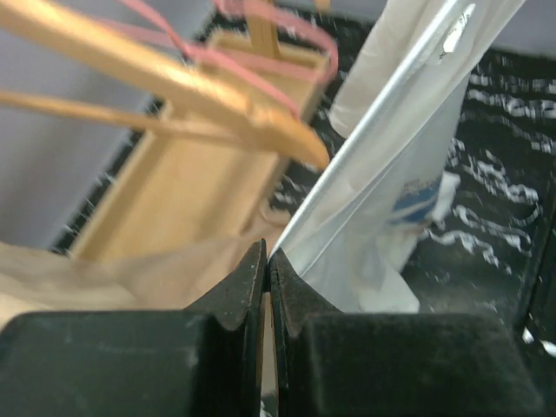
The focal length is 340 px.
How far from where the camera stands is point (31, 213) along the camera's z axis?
1.858ft

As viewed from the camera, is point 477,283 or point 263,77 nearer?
point 477,283

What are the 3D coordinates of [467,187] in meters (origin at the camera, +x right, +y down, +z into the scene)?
(0.302, -0.036, 0.519)

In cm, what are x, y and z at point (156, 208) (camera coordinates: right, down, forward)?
(-19.7, -0.3, 58.2)

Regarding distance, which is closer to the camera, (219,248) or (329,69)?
(219,248)

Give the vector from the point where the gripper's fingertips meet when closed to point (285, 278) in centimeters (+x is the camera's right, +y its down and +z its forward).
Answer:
(0.6, 0.1, -4.7)

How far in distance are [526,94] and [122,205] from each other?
2.307ft

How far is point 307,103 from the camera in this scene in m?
0.57

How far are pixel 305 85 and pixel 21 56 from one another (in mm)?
444

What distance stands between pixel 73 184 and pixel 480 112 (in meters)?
0.72

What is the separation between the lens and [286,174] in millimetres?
575

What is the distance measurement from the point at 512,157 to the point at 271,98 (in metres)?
0.41

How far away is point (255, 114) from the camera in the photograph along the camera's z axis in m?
0.17

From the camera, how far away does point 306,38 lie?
2.225 ft

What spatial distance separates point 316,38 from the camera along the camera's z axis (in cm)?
67.0

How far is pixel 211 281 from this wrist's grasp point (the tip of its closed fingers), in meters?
0.28

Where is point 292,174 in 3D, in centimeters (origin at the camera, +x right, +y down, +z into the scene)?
(3.5, -6.1, 57.3)

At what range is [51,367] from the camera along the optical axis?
0.100ft

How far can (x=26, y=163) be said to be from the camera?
53.1cm

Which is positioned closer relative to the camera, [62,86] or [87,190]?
[62,86]

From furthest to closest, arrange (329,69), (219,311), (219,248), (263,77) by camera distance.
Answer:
(263,77)
(329,69)
(219,248)
(219,311)

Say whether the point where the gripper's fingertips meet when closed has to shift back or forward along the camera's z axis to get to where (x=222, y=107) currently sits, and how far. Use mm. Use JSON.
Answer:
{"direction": "forward", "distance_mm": 22}

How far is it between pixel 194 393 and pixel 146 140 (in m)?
0.61

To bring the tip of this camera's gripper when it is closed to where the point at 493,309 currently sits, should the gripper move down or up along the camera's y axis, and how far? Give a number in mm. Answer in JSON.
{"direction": "down", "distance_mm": 114}

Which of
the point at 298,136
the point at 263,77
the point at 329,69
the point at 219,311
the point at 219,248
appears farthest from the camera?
the point at 263,77

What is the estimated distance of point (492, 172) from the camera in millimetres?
522

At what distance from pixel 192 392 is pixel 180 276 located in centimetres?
40.6
